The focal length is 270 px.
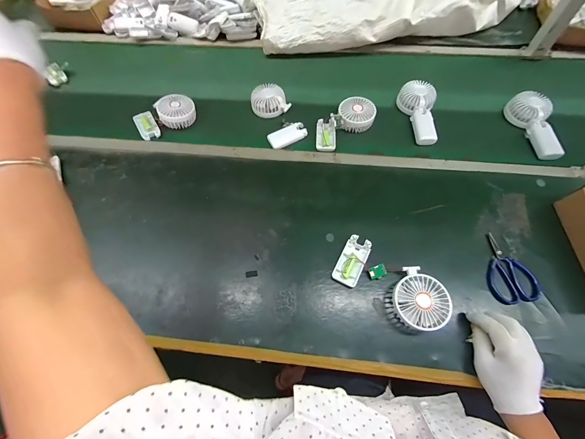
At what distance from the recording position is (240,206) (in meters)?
0.557

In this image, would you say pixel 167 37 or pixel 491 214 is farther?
pixel 167 37

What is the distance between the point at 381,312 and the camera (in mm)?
471

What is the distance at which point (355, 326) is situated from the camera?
1.512 ft

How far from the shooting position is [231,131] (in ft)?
2.273

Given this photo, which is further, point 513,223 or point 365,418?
point 513,223

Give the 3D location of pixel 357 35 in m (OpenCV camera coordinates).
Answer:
(0.186, -0.526, 0.761)

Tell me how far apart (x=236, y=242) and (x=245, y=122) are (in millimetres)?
338

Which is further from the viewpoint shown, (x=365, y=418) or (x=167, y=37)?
(x=167, y=37)

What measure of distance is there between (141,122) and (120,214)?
0.876 feet

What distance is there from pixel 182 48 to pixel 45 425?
98.2 centimetres

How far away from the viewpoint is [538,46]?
28.78 inches

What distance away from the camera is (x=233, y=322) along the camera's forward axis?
1.529 feet

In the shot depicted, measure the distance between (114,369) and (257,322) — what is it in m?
0.287

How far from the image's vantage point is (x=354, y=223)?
0.546 m

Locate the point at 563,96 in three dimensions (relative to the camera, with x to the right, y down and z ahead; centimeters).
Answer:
(84.9, -38.3, 83.1)

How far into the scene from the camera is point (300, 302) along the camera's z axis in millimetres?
478

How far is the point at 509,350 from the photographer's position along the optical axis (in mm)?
378

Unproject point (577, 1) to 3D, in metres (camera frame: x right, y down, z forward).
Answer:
(0.680, -0.519, 0.635)

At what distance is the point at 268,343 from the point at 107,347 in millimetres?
293

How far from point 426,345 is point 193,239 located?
470mm

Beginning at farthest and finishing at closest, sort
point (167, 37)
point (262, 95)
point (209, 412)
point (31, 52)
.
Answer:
1. point (167, 37)
2. point (262, 95)
3. point (31, 52)
4. point (209, 412)

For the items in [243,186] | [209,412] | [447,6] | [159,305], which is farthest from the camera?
[447,6]
